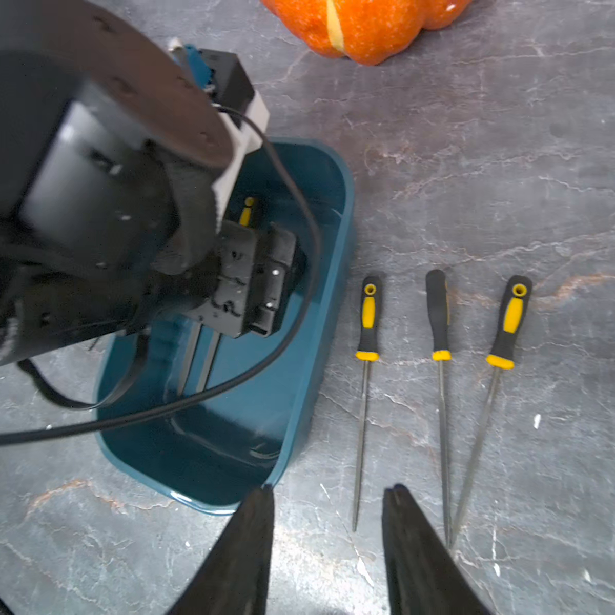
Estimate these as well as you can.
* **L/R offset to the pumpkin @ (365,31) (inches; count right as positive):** +1
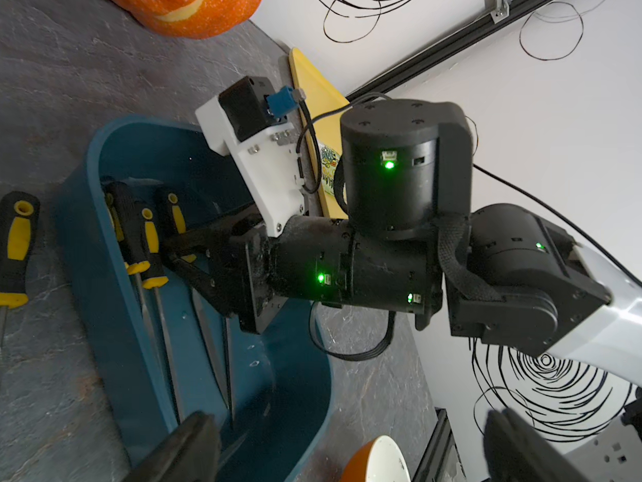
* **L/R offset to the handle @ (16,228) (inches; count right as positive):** -7
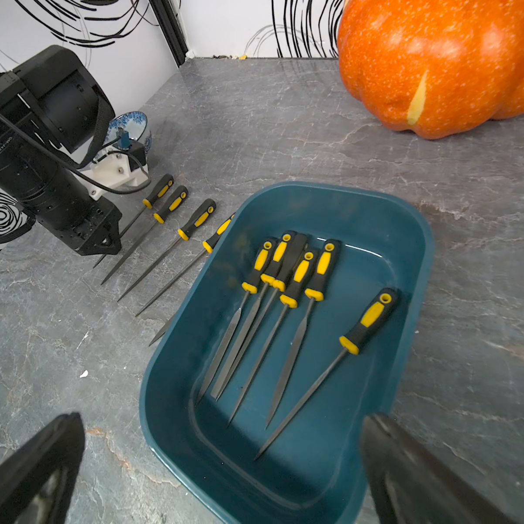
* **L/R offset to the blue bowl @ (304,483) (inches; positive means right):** +2
